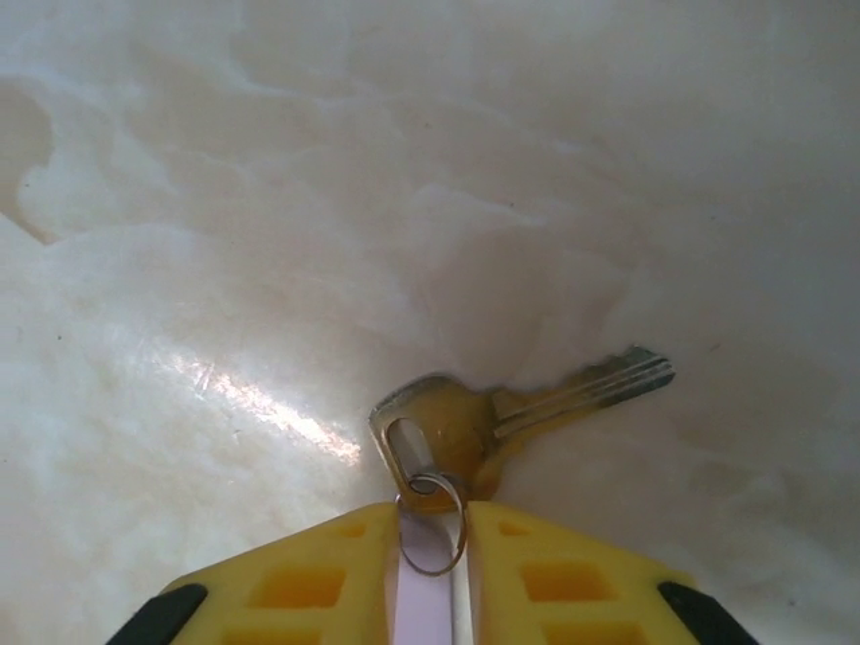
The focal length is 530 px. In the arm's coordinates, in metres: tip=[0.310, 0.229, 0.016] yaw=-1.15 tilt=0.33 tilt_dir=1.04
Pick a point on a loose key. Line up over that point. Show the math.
Loose key: pixel (500, 415)
Where the gripper would land: (439, 511)
Gap right in the picture ≈ 0.011 m
Gap up in the picture ≈ 0.019 m
Picture right, in the arm's axes = (cos(yaw), sin(yaw)) = (cos(-1.15), sin(-1.15)) = (0.408, -0.913)
Picture up, in the arm's axes = (-sin(yaw), cos(yaw)) = (0.913, 0.408)
Move = gap right × picture right + gap up × picture up = 0.011 × (0.408, -0.913) + 0.019 × (0.913, 0.408) = (0.022, -0.002) m
Target = tip + move = (0.310, 0.229) + (0.022, -0.002) = (0.332, 0.227) m
Distance to move = √(0.022² + (-0.002)²) = 0.022 m
Already lined up (within 0.02 m)? 0.022 ≥ 0.02, so no
